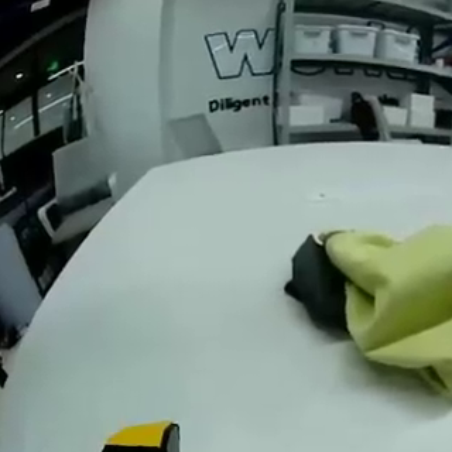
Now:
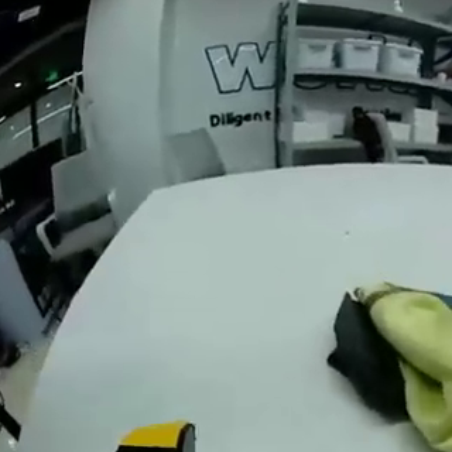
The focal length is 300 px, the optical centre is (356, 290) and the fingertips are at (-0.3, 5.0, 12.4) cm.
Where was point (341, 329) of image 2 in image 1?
[298, 263]
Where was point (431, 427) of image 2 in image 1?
[362, 334]
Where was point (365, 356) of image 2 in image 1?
[318, 285]
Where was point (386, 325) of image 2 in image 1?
[336, 254]
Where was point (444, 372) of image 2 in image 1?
[376, 282]
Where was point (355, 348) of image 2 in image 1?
[310, 279]
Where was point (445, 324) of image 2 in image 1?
[389, 250]
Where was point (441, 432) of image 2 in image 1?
[372, 340]
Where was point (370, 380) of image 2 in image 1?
[320, 303]
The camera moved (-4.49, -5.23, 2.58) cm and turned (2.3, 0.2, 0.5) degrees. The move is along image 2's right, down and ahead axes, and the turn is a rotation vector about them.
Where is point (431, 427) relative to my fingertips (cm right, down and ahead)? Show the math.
In image 1: (362, 334)
Lens distortion: too large to triangulate
Estimated depth: about 18.0 cm
Right of the camera: about 5.0 cm
Down from the camera: about 9.0 cm
Offset = (right, down, depth) - fingertips = (5.0, 9.0, 18.0) - (-0.3, 5.0, 12.4) = (5.3, 4.0, 5.6) cm
Between the fingers? no
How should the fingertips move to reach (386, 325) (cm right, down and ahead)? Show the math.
In image 1: (336, 254)
Lens distortion: small
Without the rotation = (336, 254) rotated by (-2.3, -0.2, -0.5) degrees = (335, 266)
Shift in y = 266 - 325 = -59 px
Pixels from centre = 266 - 290 = -24 px
Depth = (focal length * move down - pixels from centre * move ahead) / shift = (300 * (-5.23) - (-24) * 2.58) / (-59) = (-1569 - (-61.92)) / (-59) = -1507.08 / (-59) = 25.5 cm
Right of the camera = (x - centre x) * depth / focal length = (386 - 356) * 25.5 / 300 = 2.5 cm
Down from the camera = (y - centre y) * depth / focal length = (325 - 290) * 25.5 / 300 = 3.0 cm
Offset = (right, down, depth) - fingertips = (2.5, 3.0, 25.5) - (-0.3, 5.0, 12.4) = (2.8, -2.0, 13.1) cm
Between the fingers? no
